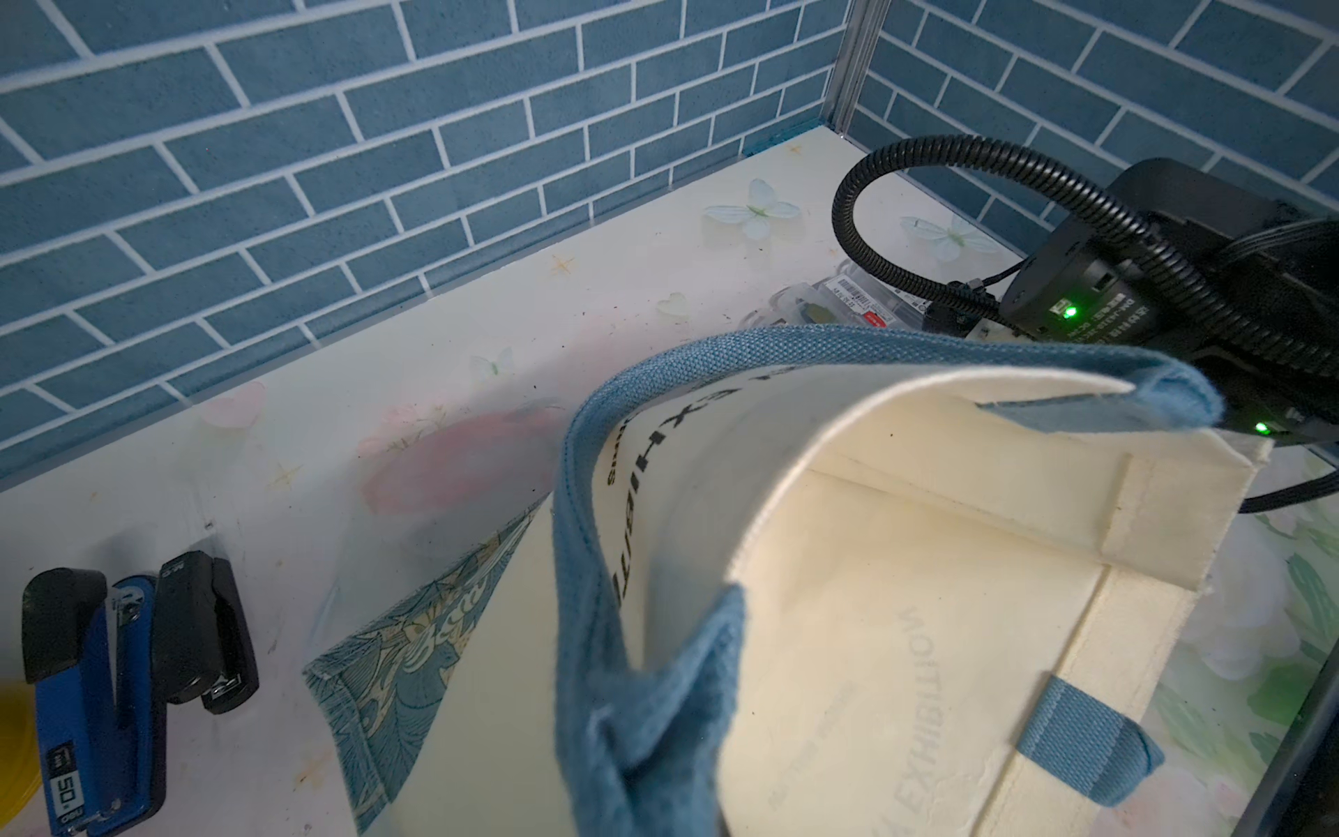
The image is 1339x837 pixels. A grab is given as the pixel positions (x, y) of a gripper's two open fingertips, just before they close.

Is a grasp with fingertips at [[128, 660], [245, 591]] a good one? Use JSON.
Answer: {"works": false, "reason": "blocked"}

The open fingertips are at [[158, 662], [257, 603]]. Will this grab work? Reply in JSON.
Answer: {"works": true}

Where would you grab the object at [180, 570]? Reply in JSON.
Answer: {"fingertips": [[152, 701], [271, 626]]}

